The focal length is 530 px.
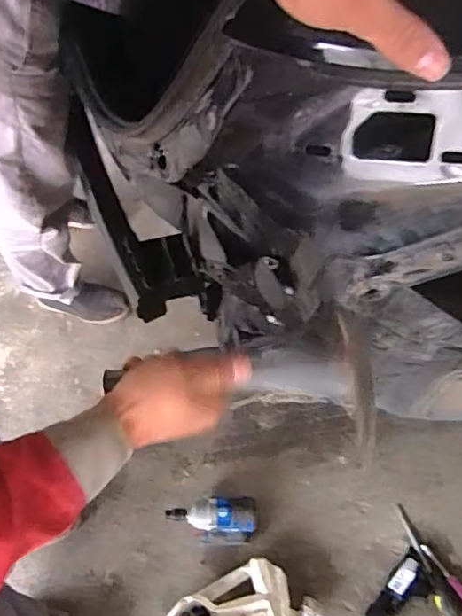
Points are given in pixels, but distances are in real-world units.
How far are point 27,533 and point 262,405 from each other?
3.136 ft

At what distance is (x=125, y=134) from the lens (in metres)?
0.636

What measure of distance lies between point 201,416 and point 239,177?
0.800 ft

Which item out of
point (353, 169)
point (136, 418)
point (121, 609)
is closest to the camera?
point (136, 418)

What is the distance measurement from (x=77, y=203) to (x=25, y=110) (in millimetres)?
616

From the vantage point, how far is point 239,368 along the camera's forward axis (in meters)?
0.443

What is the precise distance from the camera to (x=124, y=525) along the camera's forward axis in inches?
44.83

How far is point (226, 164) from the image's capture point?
53.7cm

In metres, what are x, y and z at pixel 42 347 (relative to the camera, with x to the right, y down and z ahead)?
(-0.493, 0.108, 1.354)

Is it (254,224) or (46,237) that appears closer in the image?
(254,224)

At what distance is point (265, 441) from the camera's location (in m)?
1.243

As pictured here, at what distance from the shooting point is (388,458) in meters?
1.220

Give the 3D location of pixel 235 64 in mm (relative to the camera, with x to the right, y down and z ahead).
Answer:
(2, -199, 468)

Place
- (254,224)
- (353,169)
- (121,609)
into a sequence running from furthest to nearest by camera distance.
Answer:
(121,609) → (254,224) → (353,169)

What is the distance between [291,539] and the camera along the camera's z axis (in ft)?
3.728

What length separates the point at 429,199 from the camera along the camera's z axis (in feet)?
1.478

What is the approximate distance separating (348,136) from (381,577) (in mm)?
993

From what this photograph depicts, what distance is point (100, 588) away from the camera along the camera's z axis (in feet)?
3.514

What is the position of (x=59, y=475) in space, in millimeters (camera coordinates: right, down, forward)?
(-128, 125, 379)

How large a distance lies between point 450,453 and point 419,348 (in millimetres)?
788

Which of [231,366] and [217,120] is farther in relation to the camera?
[217,120]

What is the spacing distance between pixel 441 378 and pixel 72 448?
0.443m

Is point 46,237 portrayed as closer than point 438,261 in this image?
No
